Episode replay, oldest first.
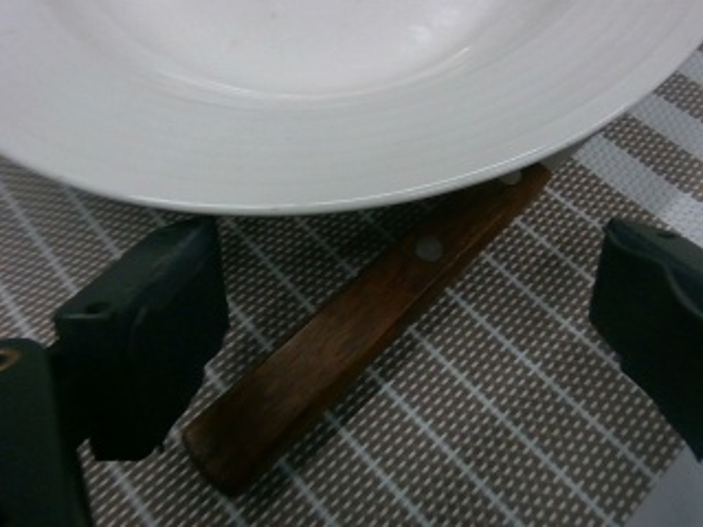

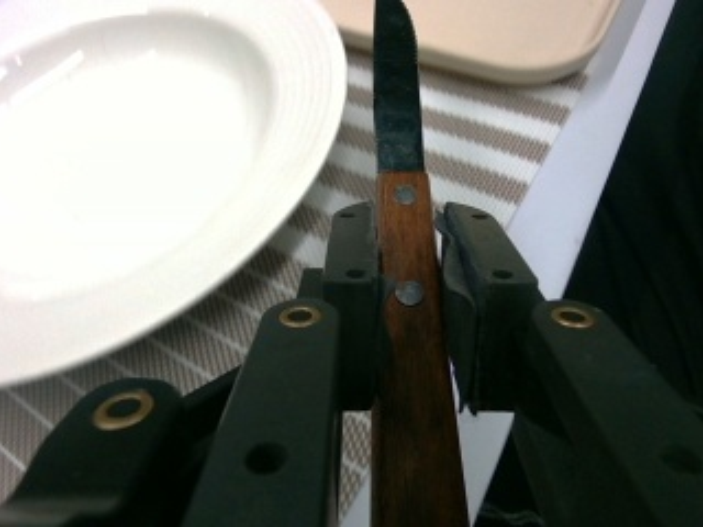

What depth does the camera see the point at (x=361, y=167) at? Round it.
20 cm.
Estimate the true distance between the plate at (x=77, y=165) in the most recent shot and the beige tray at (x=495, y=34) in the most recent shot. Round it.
20 cm.
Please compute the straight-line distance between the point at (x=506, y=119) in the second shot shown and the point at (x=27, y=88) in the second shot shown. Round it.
22 cm.
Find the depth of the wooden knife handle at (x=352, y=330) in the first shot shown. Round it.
9 cm.
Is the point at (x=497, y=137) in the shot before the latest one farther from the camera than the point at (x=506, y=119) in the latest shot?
No.
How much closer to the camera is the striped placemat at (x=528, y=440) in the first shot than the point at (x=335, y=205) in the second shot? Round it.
9 cm.
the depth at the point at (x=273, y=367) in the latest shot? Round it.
7 cm.
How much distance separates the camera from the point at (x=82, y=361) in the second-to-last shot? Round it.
6 cm.
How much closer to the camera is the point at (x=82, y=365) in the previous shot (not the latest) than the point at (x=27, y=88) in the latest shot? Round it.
16 cm.
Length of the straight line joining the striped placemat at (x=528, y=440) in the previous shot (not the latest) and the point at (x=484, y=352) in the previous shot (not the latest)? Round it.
2 cm.
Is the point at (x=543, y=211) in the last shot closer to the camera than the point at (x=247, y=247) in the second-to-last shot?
No.
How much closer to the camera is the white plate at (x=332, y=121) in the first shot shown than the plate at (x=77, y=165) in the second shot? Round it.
12 cm.
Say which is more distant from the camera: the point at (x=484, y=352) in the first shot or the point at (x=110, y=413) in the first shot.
The point at (x=484, y=352) in the first shot.
